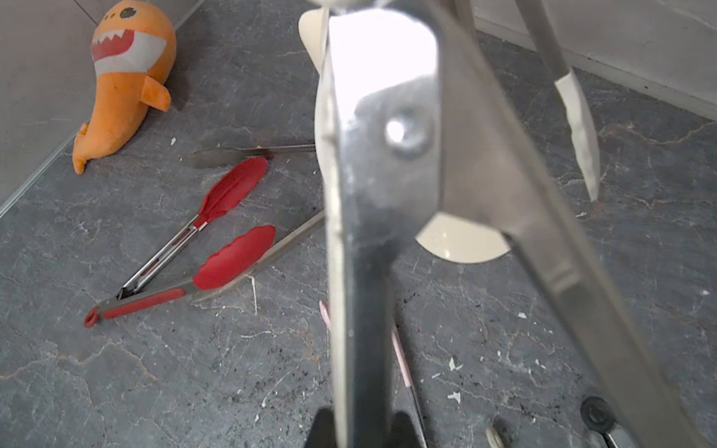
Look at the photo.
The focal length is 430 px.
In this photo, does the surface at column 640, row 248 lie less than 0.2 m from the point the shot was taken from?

No

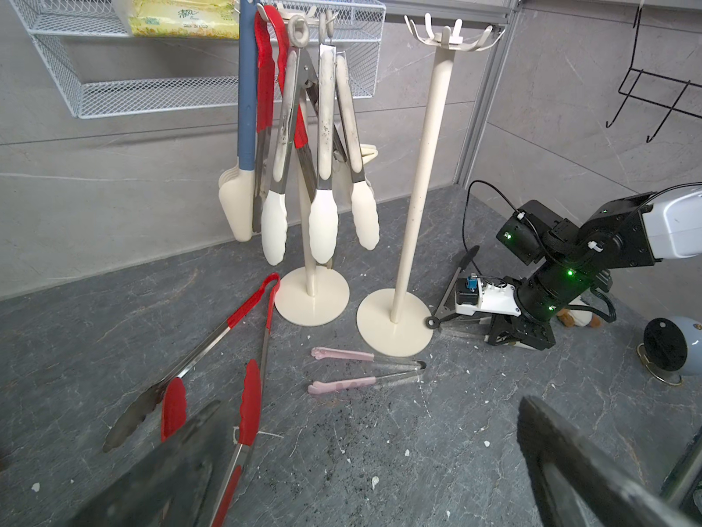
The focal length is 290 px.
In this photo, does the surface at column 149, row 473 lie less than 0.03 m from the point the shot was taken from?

No

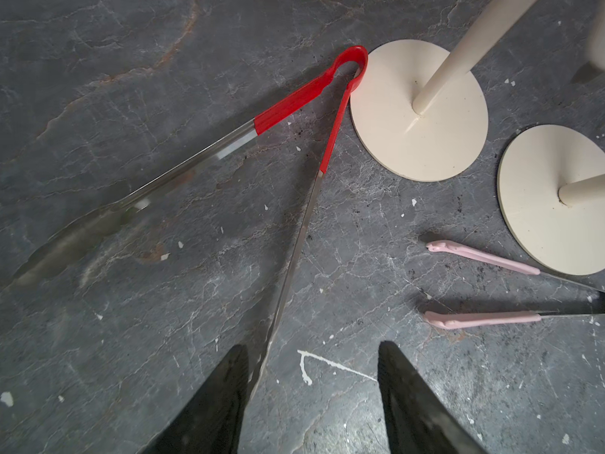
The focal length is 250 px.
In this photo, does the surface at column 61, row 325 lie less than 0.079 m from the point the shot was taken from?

No

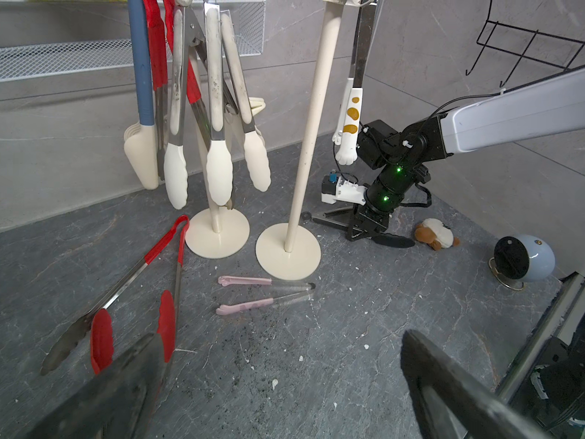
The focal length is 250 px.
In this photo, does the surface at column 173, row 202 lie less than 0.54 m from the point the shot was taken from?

Yes

